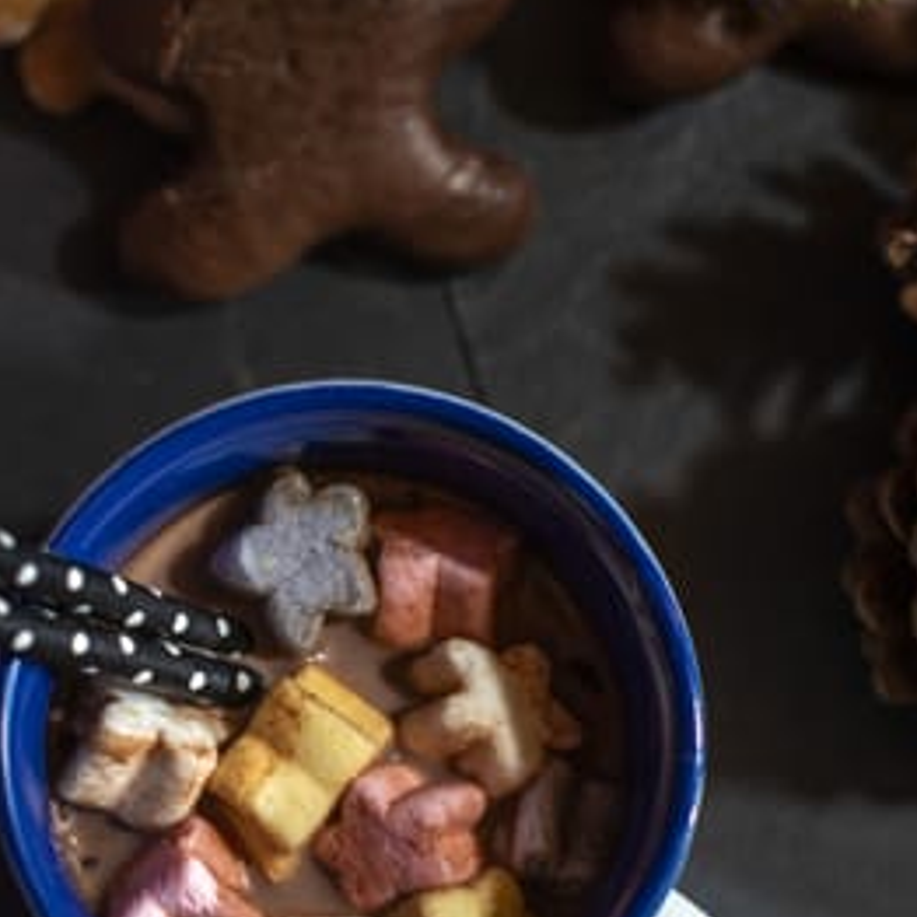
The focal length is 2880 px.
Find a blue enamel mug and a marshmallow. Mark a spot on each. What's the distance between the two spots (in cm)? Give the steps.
Blue enamel mug: pixel (652, 670), depth: about 35.8 cm
Marshmallow: pixel (295, 764), depth: about 36.7 cm
Offset across the image: about 4.6 cm
Depth offset = 36.7 - 35.8 = 0.9 cm
Straight-line distance = sqrt(offset across the image^2 + depth offset^2) = sqrt(4.6^2 + 0.9^2) = 4.7 cm
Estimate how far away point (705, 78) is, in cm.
41.2
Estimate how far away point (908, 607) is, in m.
0.40
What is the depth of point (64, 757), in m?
0.37
